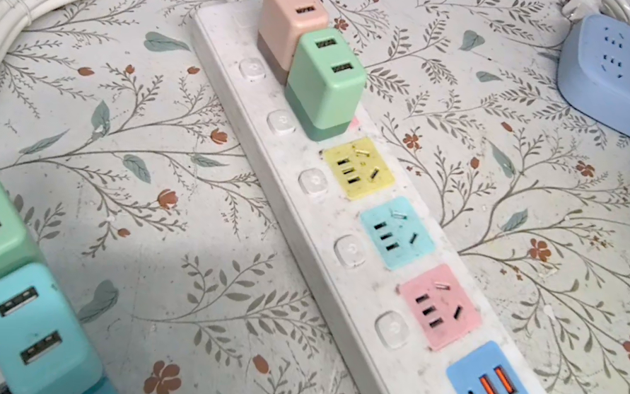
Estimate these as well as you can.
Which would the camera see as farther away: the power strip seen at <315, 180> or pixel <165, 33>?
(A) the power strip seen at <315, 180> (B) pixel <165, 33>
(B)
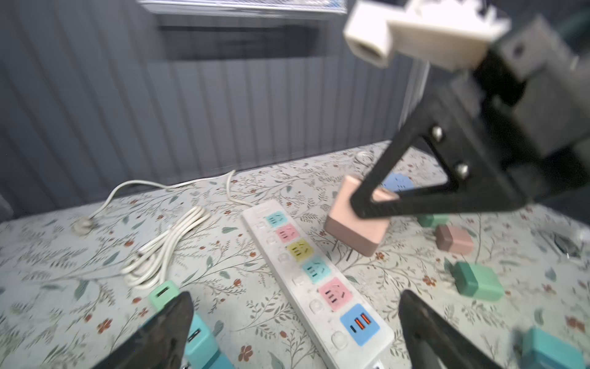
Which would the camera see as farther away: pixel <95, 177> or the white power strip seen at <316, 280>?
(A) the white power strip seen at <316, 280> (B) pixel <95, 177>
(B)
